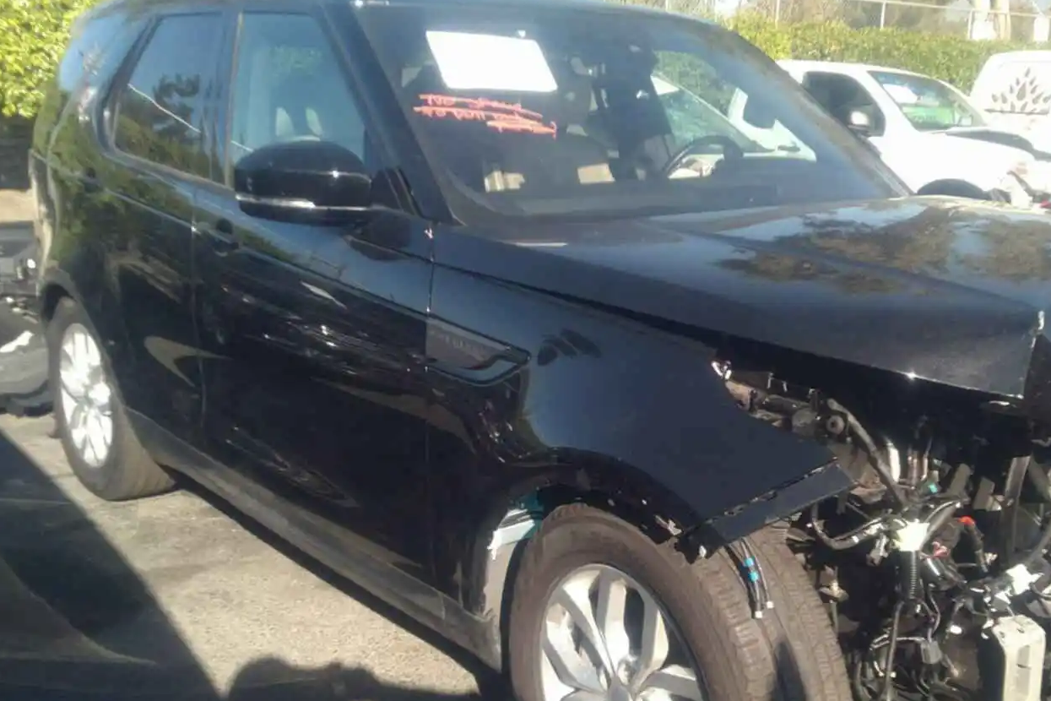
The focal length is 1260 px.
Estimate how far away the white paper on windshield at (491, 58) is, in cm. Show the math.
Edge pixels: (435, 58), (548, 63)
Actual span ≈ 31.3 cm
Span in the image = √((548 − 435)² + (63 − 58)²) = 113 px
Distance = focal length × actual span / span in the image = 1260 × 31.3 / 113 = 349.0 cm
